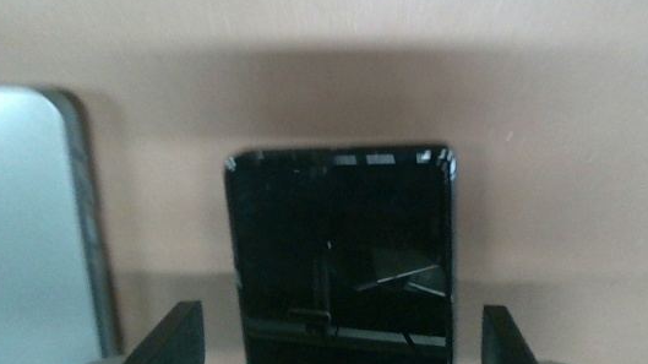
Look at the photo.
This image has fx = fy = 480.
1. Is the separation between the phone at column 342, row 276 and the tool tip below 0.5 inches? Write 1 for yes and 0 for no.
0
